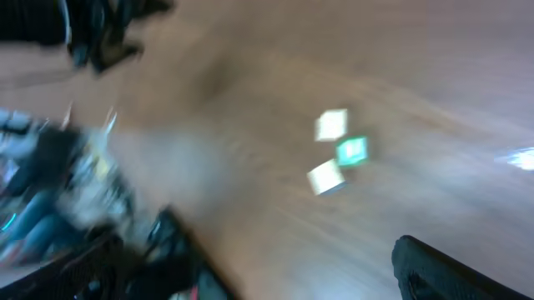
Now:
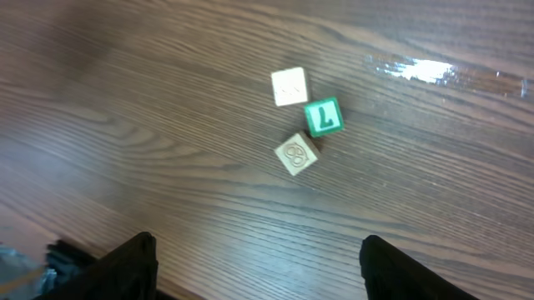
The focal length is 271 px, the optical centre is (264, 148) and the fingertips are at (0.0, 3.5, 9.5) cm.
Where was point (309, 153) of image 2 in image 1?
[334, 177]
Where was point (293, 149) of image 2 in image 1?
[323, 171]
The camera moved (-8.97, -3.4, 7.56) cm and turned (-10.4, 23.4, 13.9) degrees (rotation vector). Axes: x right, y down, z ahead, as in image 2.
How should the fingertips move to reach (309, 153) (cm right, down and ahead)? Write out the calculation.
In image 1: (334, 177)
Lens distortion: small
Without the rotation = (334, 177) rotated by (10.4, -23.4, -13.9) degrees = (221, 123)
Disparity in x = 221 - 309 = -88 px
Pixels from centre = 221 - 264 = -43 px
Depth = (focal length · move right - pixels from centre · move ahead) / disparity = (271 · (-8.97) - (-43) · 7.56) / (-88) = (-2430.87 - (-325.08)) / (-88) = -2105.79 / (-88) = 23.9 cm
Right of the camera = (x - centre x) · depth / focal length = (309 - 264) · 23.9 / 271 = 4.0 cm
Down from the camera = (y - centre y) · depth / focal length = (153 - 148) · 23.9 / 271 = 0.4 cm
From the fingertips = (right, down, depth) - fingertips = (4.0, 0.4, 23.9) - (0.0, 3.5, 9.5) = (4.0, -3.1, 14.4) cm
Between the fingers? no
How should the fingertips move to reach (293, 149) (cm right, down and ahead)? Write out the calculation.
In image 1: (323, 171)
Lens distortion: small
Without the rotation = (323, 171) rotated by (10.4, -23.4, -13.9) degrees = (209, 120)
Disparity in x = 209 - 293 = -84 px
Pixels from centre = 209 - 264 = -55 px
Depth = (focal length · move right - pixels from centre · move ahead) / disparity = (271 · (-8.97) - (-55) · 7.56) / (-84) = (-2430.87 - (-415.8)) / (-84) = -2015.07 / (-84) = 24.0 cm
Right of the camera = (x - centre x) · depth / focal length = (293 - 264) · 24.0 / 271 = 2.6 cm
Down from the camera = (y - centre y) · depth / focal length = (149 - 148) · 24.0 / 271 = 0.1 cm
From the fingertips = (right, down, depth) - fingertips = (2.6, 0.1, 24.0) - (0.0, 3.5, 9.5) = (2.6, -3.4, 14.5) cm
Between the fingers? no
